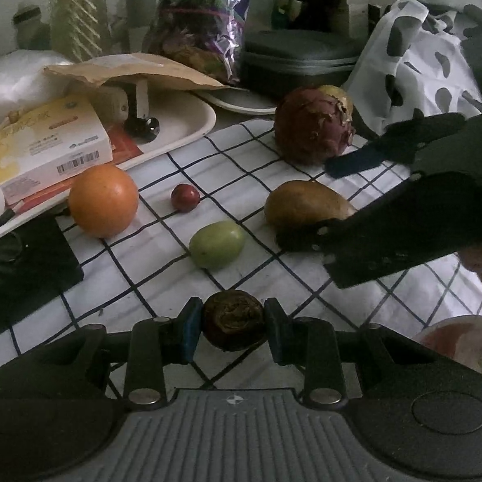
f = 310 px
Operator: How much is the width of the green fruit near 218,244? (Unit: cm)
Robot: I'd estimate 3.9 cm.
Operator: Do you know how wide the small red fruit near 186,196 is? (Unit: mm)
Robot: I'd estimate 24 mm.
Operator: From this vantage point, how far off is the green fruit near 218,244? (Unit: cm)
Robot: Somewhere near 19.6 cm.
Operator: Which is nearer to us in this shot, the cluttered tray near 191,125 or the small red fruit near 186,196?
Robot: The small red fruit is closer.
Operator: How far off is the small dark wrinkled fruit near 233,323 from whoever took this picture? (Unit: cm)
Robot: 13.5 cm from the camera.
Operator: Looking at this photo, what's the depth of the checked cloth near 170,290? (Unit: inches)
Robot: Roughly 7.7 in from the viewpoint.
